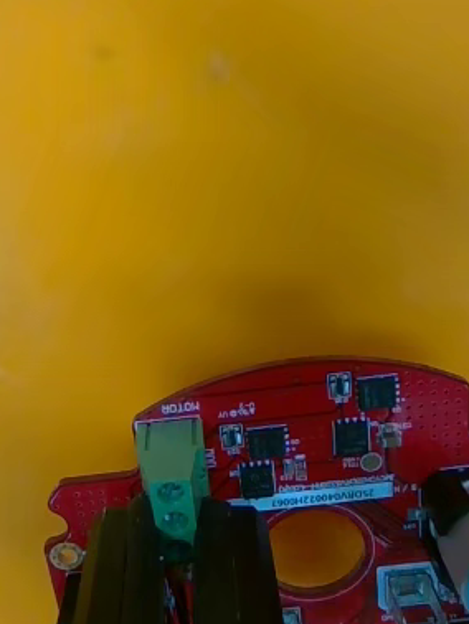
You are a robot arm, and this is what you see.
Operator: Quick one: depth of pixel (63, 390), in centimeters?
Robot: 12.9 centimetres from the camera.
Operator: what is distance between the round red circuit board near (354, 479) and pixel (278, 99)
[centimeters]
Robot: Somewhere around 6.6 centimetres.
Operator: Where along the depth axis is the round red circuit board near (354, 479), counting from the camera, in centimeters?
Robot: I'd say 11.9 centimetres.
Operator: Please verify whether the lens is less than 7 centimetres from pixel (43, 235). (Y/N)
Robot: N
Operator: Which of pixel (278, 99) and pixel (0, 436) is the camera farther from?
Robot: Pixel (0, 436) is more distant.
